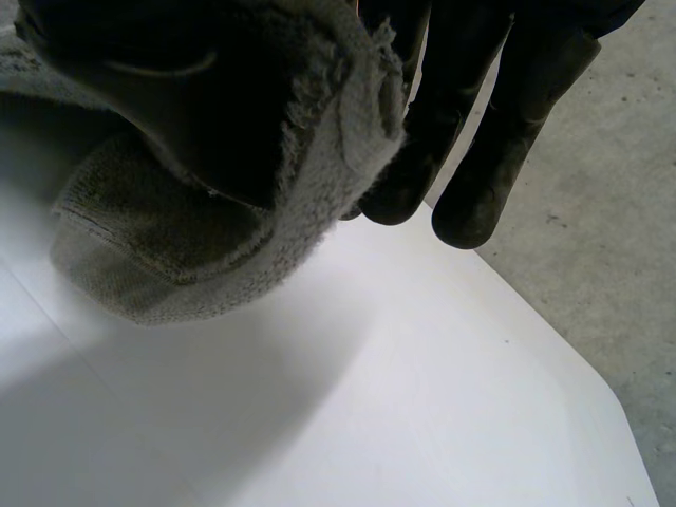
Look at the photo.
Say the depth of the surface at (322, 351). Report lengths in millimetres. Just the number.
234
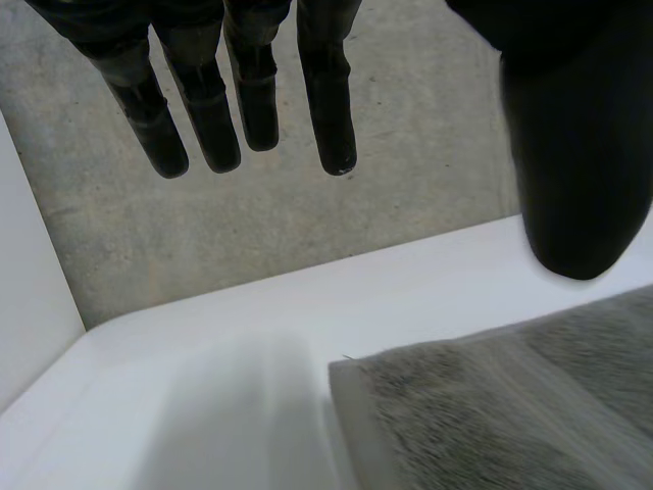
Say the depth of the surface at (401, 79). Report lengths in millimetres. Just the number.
492
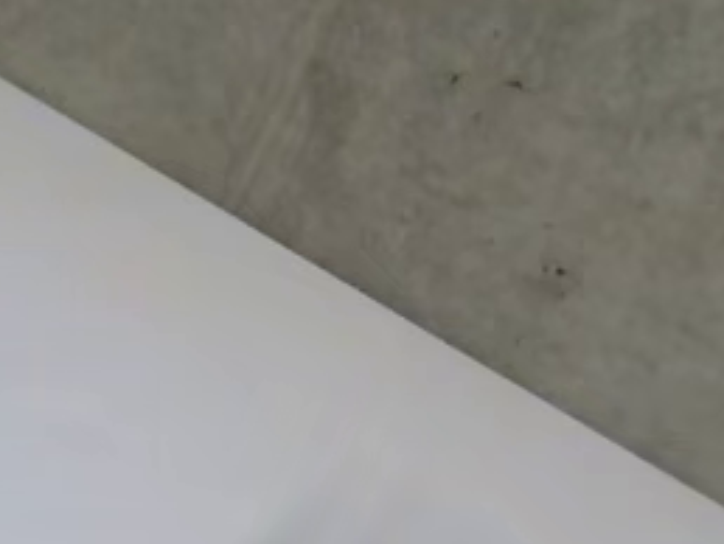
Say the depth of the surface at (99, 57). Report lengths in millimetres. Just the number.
756
